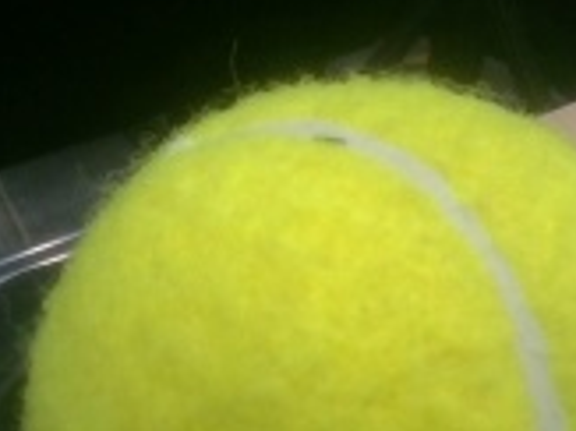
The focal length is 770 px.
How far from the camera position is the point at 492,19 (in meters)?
1.369

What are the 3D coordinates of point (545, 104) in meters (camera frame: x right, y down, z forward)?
(0.454, -0.195, 1.369)

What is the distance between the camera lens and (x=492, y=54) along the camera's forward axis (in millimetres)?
1416

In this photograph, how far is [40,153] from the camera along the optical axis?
128.8 cm

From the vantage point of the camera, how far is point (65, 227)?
51.90 inches

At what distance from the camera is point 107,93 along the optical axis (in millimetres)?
1272

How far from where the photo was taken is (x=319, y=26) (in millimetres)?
1370

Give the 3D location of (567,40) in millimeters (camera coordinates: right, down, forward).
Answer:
(474, -296, 1326)

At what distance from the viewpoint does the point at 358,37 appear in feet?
4.654

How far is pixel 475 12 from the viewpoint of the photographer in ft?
4.560

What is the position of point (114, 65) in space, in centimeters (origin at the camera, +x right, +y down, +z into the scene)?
(-27.8, -24.0, 124.2)

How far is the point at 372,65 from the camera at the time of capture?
1.458m
